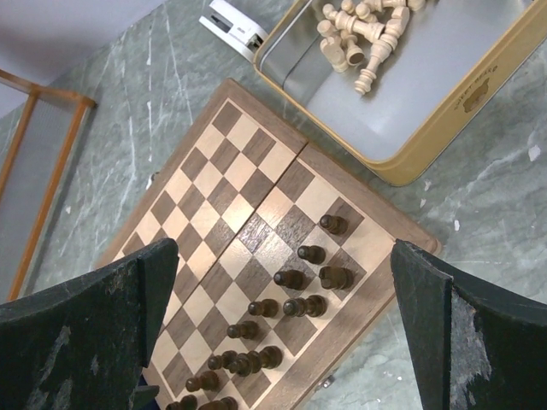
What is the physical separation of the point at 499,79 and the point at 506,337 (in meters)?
0.266

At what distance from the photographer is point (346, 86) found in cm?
35.6

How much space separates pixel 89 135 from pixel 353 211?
1.547 feet

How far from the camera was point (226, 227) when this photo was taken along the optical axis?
36.7cm

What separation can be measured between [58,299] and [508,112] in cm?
30.9

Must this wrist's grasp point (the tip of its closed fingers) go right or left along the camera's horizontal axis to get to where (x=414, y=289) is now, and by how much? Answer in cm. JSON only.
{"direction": "right", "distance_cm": 4.1}

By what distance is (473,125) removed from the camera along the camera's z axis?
0.933 ft

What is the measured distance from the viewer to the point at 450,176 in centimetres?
28.6

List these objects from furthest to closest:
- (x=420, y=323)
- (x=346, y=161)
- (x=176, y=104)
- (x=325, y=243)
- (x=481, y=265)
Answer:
(x=176, y=104), (x=346, y=161), (x=325, y=243), (x=481, y=265), (x=420, y=323)

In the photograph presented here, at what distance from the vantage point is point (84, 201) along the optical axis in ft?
1.833

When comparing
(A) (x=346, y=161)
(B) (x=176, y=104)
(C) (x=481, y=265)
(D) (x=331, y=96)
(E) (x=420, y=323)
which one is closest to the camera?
(E) (x=420, y=323)

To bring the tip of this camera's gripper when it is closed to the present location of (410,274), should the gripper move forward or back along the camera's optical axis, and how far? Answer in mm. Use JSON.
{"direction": "back", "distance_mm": 29}

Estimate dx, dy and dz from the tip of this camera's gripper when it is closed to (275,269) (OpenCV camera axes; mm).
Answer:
(-2, 39, 177)

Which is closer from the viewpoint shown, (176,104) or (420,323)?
(420,323)

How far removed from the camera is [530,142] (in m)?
0.260

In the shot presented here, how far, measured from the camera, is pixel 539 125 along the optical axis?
259 mm

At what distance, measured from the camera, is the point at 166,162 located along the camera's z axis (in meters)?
0.439

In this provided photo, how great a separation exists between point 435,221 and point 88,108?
21.63 inches

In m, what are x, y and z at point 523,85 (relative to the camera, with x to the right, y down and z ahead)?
(0.192, -0.092, 0.270)

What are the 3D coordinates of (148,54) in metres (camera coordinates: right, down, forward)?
(-0.183, -0.221, 0.554)

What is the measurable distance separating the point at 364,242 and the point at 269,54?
0.205m

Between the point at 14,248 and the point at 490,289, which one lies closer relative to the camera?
the point at 490,289

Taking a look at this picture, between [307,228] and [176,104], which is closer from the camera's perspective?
[307,228]

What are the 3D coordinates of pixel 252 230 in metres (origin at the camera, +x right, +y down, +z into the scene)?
(-0.019, 0.024, 0.349)

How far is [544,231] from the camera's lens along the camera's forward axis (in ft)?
0.800

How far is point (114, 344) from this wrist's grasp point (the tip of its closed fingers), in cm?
6.8

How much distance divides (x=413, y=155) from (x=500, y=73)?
9.0cm
